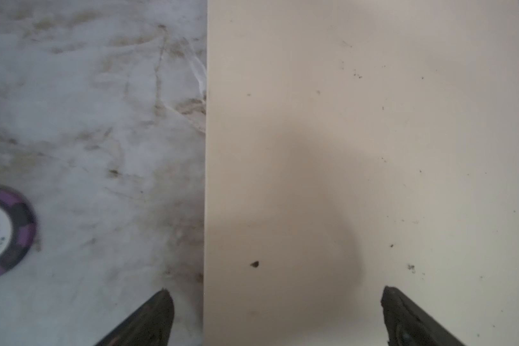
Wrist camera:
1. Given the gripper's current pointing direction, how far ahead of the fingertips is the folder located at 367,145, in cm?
5.6 cm
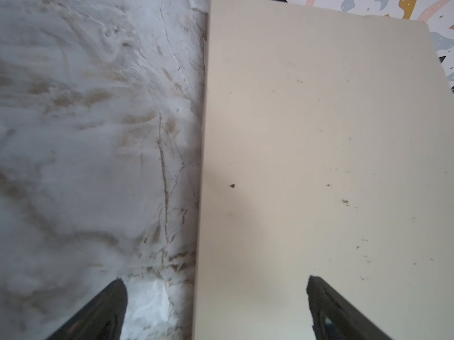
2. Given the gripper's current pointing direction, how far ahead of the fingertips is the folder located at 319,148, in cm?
9.1 cm
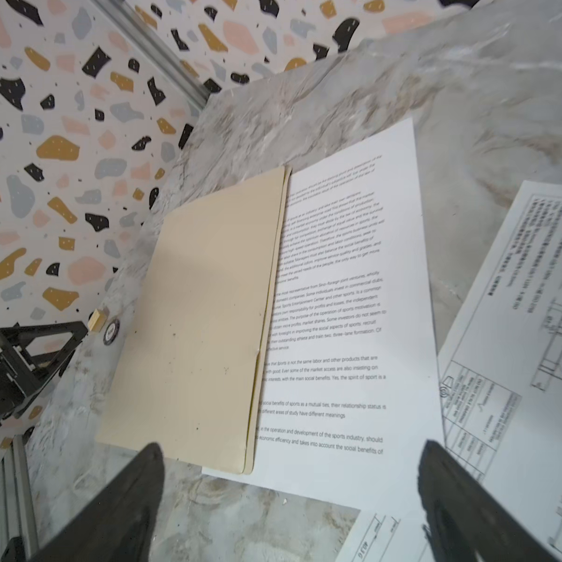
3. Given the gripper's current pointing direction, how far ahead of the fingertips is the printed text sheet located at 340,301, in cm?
16.5 cm
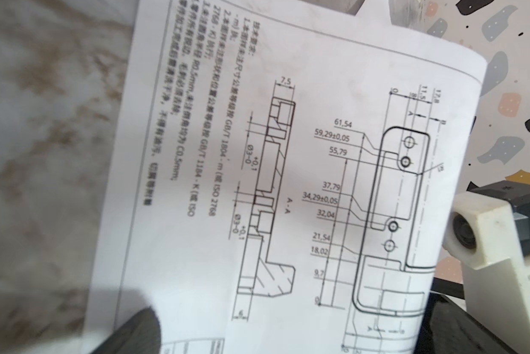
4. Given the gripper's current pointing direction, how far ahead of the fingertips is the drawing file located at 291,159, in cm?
3.7 cm
